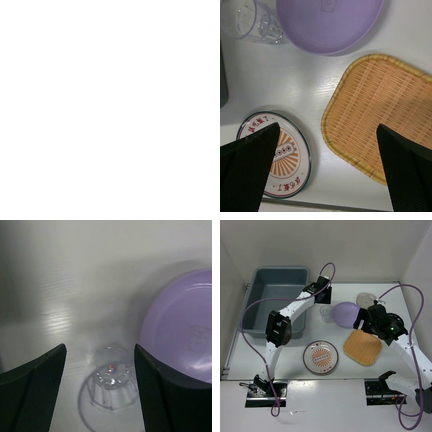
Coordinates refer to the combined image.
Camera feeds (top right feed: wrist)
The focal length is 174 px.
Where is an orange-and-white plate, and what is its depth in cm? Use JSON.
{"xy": [277, 159], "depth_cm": 39.1}
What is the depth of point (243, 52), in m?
0.393
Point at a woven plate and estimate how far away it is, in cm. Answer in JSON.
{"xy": [392, 110], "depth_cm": 29.7}
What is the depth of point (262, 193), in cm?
11.5
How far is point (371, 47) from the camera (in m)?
0.302
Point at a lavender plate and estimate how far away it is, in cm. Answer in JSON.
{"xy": [328, 22], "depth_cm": 31.8}
